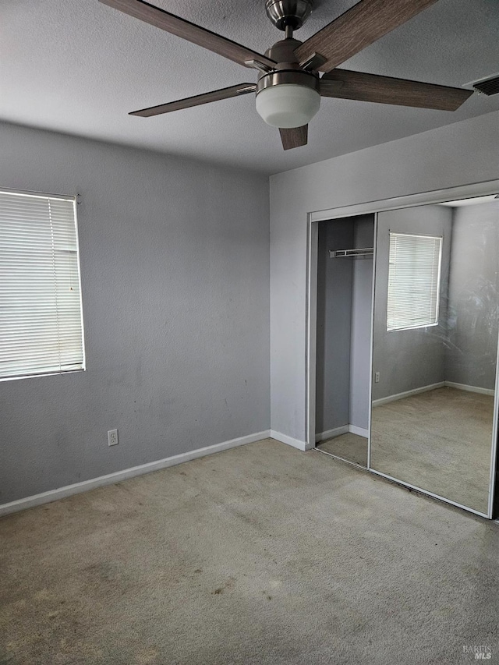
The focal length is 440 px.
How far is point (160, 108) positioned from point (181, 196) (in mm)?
1852

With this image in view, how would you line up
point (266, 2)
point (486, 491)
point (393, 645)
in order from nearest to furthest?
1. point (266, 2)
2. point (393, 645)
3. point (486, 491)

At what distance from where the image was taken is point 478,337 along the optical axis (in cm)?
279

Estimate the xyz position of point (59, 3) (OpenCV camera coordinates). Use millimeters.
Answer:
(-653, -1132, 1511)

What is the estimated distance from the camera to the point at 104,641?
1856mm

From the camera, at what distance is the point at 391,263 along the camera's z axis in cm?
326

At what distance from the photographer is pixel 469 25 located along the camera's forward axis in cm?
165

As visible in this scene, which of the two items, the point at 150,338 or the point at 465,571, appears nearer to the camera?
the point at 465,571

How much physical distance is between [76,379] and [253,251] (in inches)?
73.7

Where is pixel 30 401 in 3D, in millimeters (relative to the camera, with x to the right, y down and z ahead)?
(-1458, 456, 2918)

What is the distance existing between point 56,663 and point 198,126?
281 cm

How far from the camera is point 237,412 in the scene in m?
4.02

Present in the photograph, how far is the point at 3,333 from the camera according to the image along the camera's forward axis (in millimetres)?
2811

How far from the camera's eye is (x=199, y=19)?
64.8 inches

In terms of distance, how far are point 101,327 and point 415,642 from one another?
8.50 ft

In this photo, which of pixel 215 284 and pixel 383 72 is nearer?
pixel 383 72

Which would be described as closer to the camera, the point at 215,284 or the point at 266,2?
the point at 266,2

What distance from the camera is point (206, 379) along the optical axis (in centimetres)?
378

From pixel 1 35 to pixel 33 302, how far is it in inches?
63.5

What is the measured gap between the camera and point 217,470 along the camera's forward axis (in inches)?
139

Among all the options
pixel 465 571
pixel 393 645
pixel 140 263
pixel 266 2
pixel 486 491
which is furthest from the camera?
pixel 140 263

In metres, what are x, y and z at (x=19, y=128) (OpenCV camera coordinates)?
(-1.44, -1.28, 2.74)

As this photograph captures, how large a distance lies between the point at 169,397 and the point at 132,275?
1.03 metres
